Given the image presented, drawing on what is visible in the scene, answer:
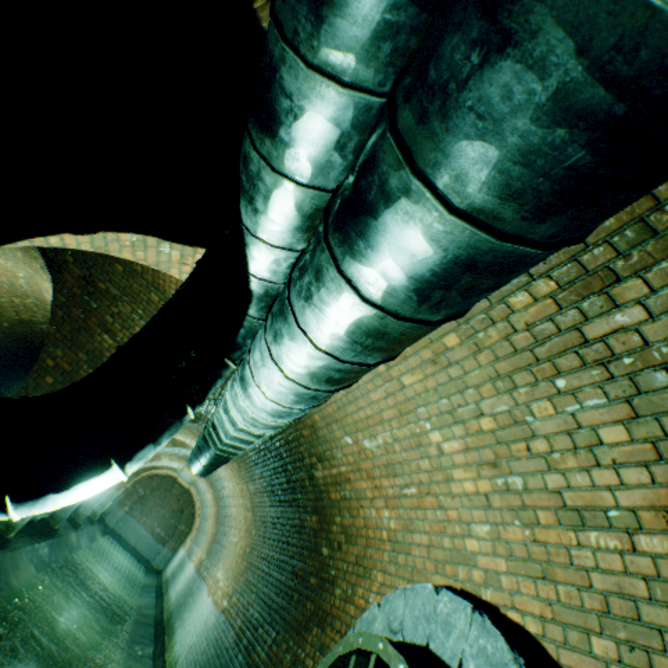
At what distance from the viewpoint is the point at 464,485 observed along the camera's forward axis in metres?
3.38

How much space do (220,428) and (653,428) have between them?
11.7 feet

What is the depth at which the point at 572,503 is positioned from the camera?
256 centimetres

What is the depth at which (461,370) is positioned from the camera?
3.00 meters

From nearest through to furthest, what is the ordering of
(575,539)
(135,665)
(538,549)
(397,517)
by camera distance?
(575,539) → (538,549) → (397,517) → (135,665)

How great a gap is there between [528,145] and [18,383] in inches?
775

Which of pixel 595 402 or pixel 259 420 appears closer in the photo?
pixel 595 402

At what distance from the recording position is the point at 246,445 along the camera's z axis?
451 centimetres

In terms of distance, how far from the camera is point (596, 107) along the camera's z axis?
73cm

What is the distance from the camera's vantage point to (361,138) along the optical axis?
156 cm

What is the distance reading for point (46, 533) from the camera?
13.6 m

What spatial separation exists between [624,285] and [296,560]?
6597mm

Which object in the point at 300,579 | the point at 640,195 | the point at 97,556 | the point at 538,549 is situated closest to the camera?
the point at 640,195

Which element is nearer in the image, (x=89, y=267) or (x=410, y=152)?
(x=410, y=152)

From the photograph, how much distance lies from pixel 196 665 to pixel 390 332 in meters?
10.1

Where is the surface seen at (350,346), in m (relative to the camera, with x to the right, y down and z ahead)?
(0.06, 0.04, 1.78)

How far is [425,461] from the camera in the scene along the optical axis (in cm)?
376

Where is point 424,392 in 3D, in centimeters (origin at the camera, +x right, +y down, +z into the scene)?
(66, 42, 345)

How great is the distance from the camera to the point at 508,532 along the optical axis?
9.92ft

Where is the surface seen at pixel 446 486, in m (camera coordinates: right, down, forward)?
(0.83, 1.13, 3.58)

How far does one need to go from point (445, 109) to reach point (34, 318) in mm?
14121

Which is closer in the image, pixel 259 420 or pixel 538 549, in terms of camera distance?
pixel 538 549

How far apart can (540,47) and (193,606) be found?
15.0m
